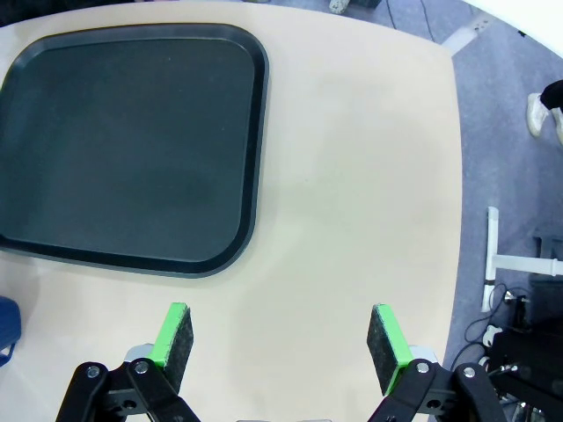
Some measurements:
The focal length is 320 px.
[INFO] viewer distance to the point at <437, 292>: 0.329 metres.
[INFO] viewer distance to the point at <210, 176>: 0.302 metres.
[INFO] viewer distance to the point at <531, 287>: 1.288 metres.
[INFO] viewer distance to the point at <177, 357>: 0.103 metres.
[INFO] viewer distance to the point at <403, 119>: 0.333 metres.
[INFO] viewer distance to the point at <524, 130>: 1.341 metres.
